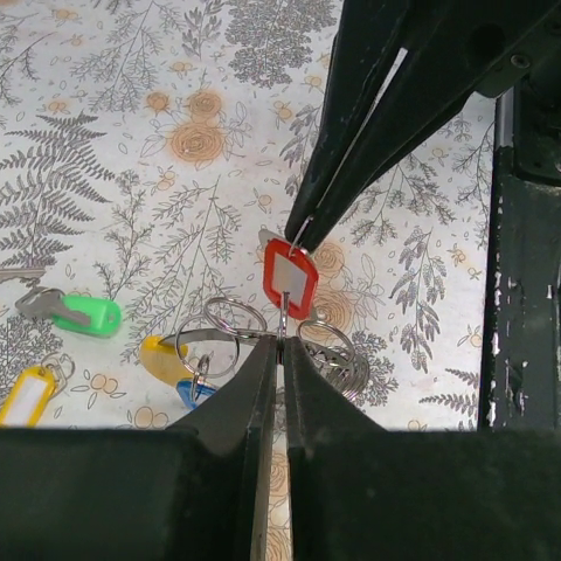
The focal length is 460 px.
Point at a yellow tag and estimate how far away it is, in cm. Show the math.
Position in the image: (27, 400)
Opposite edges: (11, 392), (43, 409)
Size in pixels = sqrt((43 - 11)^2 + (409 - 392)^2) = 36 px
Real size ≈ 2.1 cm
Distance = focal length * real size / size in pixels = 460 * 2.1 / 36 = 26.8 cm
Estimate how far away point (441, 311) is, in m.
0.305
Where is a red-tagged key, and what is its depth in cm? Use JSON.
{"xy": [290, 274], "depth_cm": 15.6}
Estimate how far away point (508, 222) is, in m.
0.337
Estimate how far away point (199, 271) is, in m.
0.309
